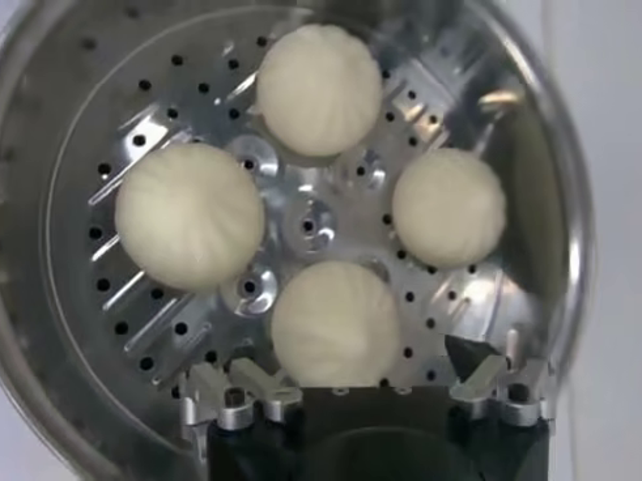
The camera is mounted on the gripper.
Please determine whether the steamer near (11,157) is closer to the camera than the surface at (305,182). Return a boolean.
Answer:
true
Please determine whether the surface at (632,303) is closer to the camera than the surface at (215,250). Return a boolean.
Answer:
false
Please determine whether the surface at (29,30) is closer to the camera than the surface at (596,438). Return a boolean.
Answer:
true
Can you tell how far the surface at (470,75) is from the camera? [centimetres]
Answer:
27.4 centimetres
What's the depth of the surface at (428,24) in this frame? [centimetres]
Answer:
26.6 centimetres
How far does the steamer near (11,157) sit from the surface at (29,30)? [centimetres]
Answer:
5.2 centimetres
